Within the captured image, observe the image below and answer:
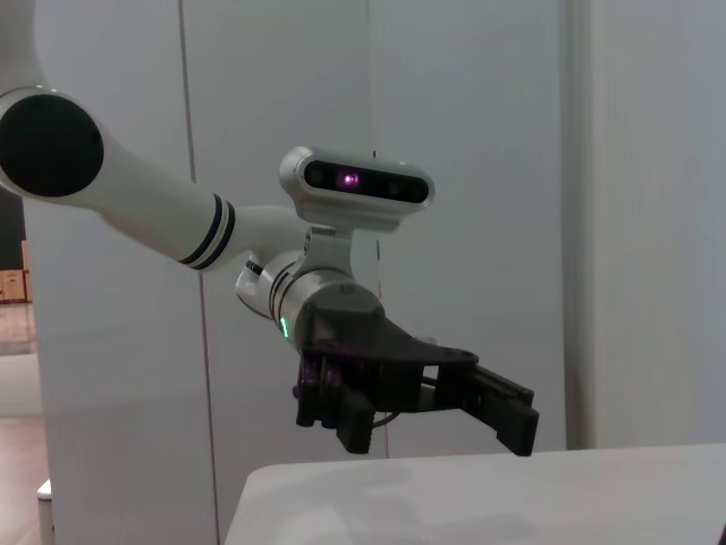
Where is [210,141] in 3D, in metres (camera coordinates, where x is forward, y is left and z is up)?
(1.443, 0.335, 0.280)

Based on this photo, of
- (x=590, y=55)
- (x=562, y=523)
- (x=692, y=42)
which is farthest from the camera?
(x=590, y=55)

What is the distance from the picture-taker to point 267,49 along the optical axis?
1.40 metres

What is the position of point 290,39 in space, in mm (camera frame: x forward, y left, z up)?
(1397, 161, 477)

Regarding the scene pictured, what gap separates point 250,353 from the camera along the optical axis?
5.004ft

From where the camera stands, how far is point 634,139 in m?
1.07

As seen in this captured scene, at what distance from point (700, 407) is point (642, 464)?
30.1cm

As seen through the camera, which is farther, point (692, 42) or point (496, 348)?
point (496, 348)

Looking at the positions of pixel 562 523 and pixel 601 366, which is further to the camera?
pixel 601 366

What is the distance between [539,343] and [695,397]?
479 mm

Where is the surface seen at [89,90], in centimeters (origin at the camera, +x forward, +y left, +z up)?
(142.5, 57.8, 37.9)

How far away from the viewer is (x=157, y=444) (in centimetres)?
154.9

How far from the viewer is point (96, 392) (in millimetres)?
1530

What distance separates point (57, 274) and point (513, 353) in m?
0.99

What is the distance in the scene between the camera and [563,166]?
136.8 centimetres

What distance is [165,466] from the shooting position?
61.23 inches

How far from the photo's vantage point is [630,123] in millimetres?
1086

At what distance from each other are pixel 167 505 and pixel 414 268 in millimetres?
781

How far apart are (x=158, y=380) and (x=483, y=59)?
96.8cm

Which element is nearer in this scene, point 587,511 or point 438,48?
point 587,511

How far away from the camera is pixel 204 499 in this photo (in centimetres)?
156.6

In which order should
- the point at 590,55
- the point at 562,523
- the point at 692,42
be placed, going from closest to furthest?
1. the point at 562,523
2. the point at 692,42
3. the point at 590,55

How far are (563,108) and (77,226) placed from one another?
1.03m
